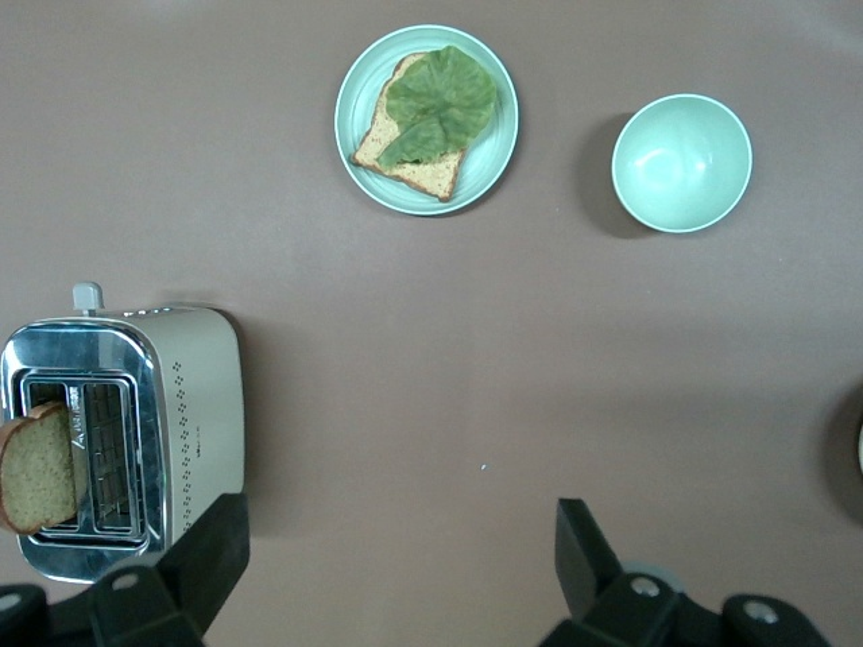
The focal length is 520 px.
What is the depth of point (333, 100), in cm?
58.8
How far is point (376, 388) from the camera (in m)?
0.62
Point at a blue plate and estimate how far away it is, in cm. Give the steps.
Position in the image: (490, 154)
Edge pixels: (335, 120), (517, 120)
Span in pixels = 517 - 335 = 182 px
True span ≈ 19.9 cm
Depth = focal length × true span / span in pixels = 520 × 19.9 / 182 = 56.9 cm
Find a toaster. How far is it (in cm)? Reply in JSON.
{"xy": [149, 380], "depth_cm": 45.7}
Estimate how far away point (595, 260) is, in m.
0.58
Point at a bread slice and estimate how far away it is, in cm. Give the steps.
Position in the image: (37, 479)
Edge pixels: (38, 406), (38, 530)
Span in pixels = 530 - 406 = 124 px
True span ≈ 11.1 cm
Depth = focal length × true span / span in pixels = 520 × 11.1 / 124 = 46.5 cm
